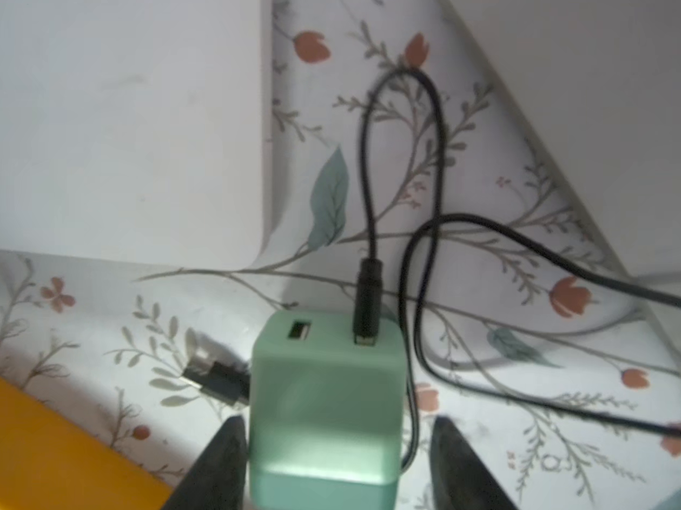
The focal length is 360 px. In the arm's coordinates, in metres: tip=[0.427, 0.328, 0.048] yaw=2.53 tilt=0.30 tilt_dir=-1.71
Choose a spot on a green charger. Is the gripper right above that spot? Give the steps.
Green charger: pixel (324, 400)
Spot straight below the gripper: (341, 441)
Error right in the image ≈ -0.002 m
Error up in the image ≈ 0.015 m
Image right, in the arm's axes = (cos(yaw), sin(yaw)) = (cos(2.53), sin(2.53)) = (-0.819, 0.574)
Image up, in the arm's axes = (-sin(yaw), cos(yaw)) = (-0.574, -0.819)
Move = error right * image right + error up * image up = -0.002 * (-0.819, 0.574) + 0.015 * (-0.574, -0.819) = (-0.007, -0.013) m
Goal = tip + move = (0.427, 0.328) + (-0.007, -0.013) = (0.420, 0.315) m
Length of the move = sqrt((-0.007)^2 + (-0.013)^2) = 0.015 m
Lined up (within 0.02 m)? 0.015 < 0.02, so yes
